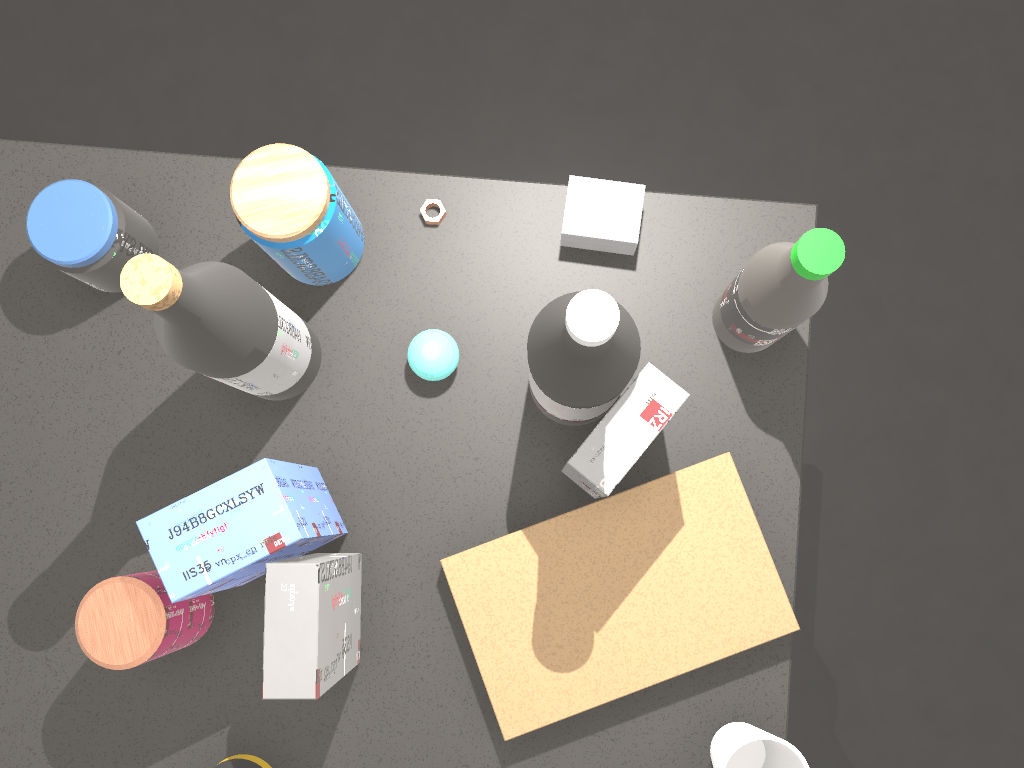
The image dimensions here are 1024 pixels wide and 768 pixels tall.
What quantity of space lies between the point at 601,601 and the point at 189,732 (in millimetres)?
355

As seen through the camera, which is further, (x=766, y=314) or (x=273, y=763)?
(x=273, y=763)

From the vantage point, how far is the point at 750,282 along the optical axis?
0.74m

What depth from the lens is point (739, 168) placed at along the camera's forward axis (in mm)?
1748

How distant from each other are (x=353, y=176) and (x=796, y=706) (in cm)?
116.4

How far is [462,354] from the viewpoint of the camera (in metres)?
0.89

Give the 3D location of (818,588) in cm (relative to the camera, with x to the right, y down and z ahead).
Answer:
(48.8, 32.6, 166.4)

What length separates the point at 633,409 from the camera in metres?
0.71

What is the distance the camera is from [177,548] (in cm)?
70.3

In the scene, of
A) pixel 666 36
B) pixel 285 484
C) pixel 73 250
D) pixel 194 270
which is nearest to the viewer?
pixel 194 270

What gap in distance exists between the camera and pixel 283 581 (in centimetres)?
70.0

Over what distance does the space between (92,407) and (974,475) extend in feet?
4.46

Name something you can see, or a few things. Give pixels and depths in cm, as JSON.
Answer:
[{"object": "nut", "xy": [433, 204], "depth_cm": 89.7}, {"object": "box", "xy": [602, 215], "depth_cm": 85.5}]

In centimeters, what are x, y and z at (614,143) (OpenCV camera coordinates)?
(17.3, -40.5, 175.9)

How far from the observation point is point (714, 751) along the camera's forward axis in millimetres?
808

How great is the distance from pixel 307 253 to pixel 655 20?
1191 millimetres

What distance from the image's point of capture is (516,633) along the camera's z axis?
82.7 cm

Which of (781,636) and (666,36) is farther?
(666,36)
